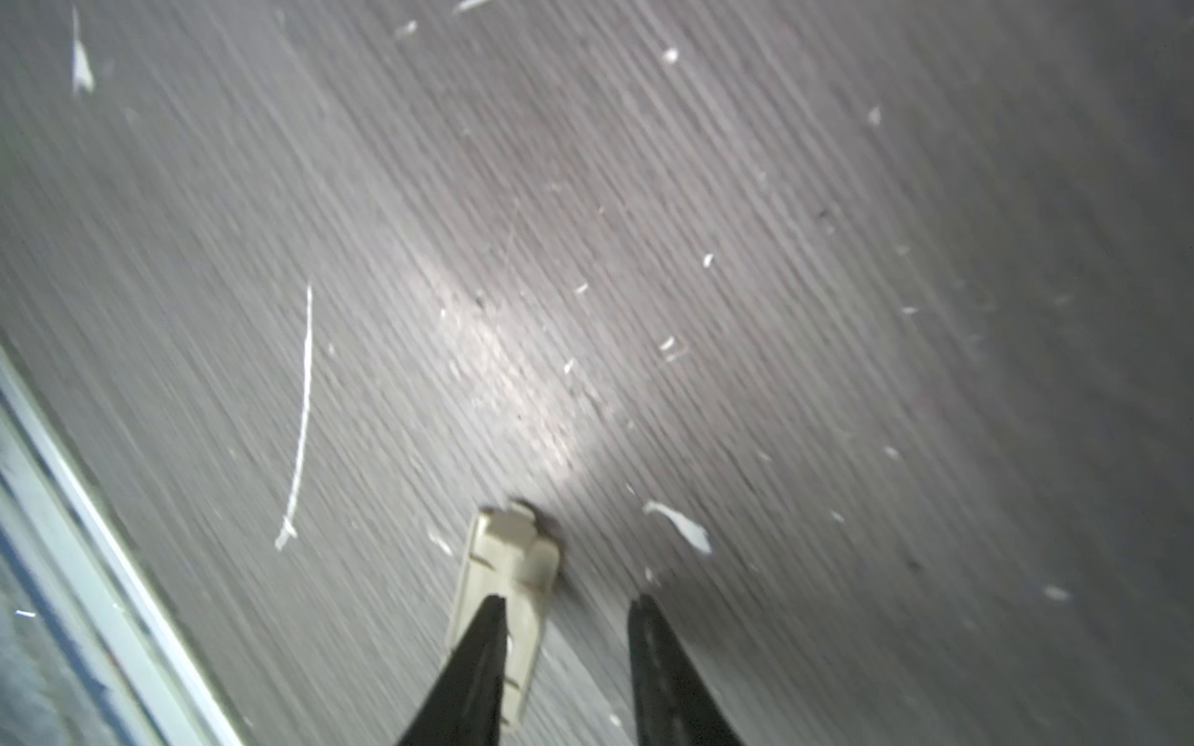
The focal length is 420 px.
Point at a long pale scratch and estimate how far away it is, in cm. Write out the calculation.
Pixel: (304, 418)
Opposite edges: (284, 545), (312, 324)
Span in the image = √((312 - 284)² + (545 - 324)²) = 223 px
Actual span ≈ 6.7 cm
Distance from the camera = focal length · actual span / span in the image = 420 · 6.7 / 223 = 12.6 cm
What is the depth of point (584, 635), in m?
0.105
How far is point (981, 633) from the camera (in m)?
0.080
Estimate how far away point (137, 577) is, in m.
0.156
